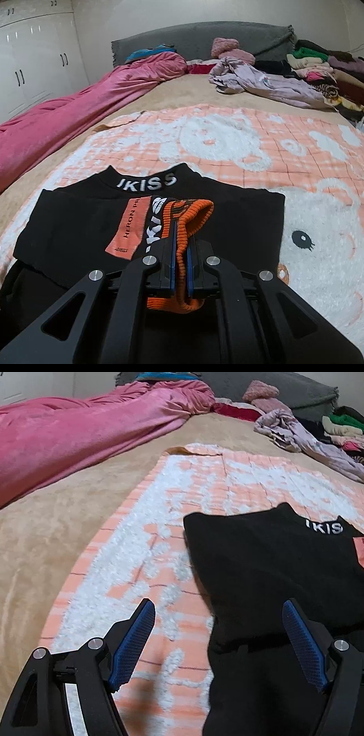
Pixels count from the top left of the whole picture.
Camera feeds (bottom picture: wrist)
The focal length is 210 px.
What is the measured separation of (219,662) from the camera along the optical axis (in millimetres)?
146

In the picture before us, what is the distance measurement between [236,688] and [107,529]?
226mm

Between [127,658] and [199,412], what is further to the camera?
[199,412]

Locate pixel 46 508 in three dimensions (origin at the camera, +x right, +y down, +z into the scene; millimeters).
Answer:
(-233, -73, 296)

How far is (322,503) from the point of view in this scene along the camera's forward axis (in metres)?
0.38

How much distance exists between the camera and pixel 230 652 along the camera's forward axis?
0.490 ft

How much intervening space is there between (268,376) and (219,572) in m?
2.07

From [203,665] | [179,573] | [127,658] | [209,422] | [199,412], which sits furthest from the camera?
[199,412]

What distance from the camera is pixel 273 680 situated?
12.9 cm

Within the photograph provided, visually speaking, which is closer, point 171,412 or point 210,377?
point 171,412

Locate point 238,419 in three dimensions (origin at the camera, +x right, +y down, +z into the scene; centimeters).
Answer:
(36.2, -94.5, 122.1)

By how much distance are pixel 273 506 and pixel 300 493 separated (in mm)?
127

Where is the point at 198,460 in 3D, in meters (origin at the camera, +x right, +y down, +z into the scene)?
(0.034, -0.220, 0.461)

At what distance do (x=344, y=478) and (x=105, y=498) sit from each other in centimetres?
83.2

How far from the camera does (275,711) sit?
0.361 ft

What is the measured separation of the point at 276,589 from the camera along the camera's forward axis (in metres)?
0.17

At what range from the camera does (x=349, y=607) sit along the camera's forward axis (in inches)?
6.36

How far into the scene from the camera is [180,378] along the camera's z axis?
1.30 m

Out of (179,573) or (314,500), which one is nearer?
(179,573)

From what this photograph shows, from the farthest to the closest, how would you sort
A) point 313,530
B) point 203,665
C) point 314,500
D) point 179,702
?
point 314,500
point 313,530
point 203,665
point 179,702

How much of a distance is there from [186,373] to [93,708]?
2.04 metres

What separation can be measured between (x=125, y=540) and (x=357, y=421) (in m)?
1.99

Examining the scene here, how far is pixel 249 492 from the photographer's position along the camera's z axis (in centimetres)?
36.1
